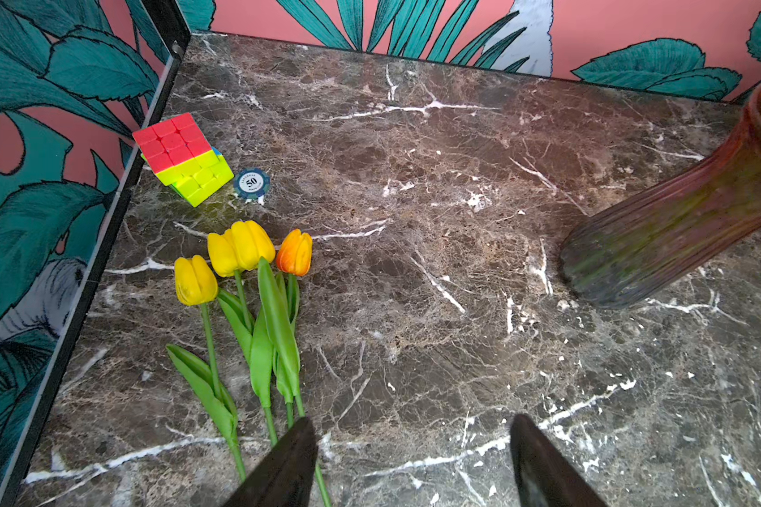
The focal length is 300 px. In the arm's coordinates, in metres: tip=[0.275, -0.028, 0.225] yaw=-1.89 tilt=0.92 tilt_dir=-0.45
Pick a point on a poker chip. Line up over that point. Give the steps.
Poker chip: pixel (251, 182)
Spot straight below the gripper: (374, 419)
Offset right in the image ≈ -0.155 m
Offset up in the image ≈ 0.236 m
Image right, in the arm's axes = (cos(yaw), sin(yaw)) = (cos(-1.89), sin(-1.89)) = (-0.314, -0.949)
Image up, in the arm's axes = (-sin(yaw), cos(yaw)) = (0.949, -0.314)
Move = offset right · image right + offset up · image up = -0.155 · (-0.314, -0.949) + 0.236 · (0.949, -0.314) = (0.273, 0.073) m
New position = tip + move = (0.275, -0.028) + (0.273, 0.073) = (0.548, 0.045) m
Length of the move = √(0.273² + 0.073²) = 0.283 m
Lined up before moving (within 0.02 m)? 0.283 ≥ 0.02, so no
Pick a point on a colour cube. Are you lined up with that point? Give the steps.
Colour cube: pixel (184, 157)
Spot straight below the gripper: (374, 419)
Offset right in the image ≈ -0.198 m
Offset up in the image ≈ 0.218 m
Image right, in the arm's axes = (cos(yaw), sin(yaw)) = (cos(-1.89), sin(-1.89)) = (-0.314, -0.949)
Image up, in the arm's axes = (-sin(yaw), cos(yaw)) = (0.949, -0.314)
Move = offset right · image right + offset up · image up = -0.198 · (-0.314, -0.949) + 0.218 · (0.949, -0.314) = (0.269, 0.119) m
New position = tip + move = (0.275, -0.028) + (0.269, 0.119) = (0.544, 0.091) m
Length of the move = √(0.269² + 0.119²) = 0.294 m
Lined up (within 0.02 m)? 0.294 ≥ 0.02, so no
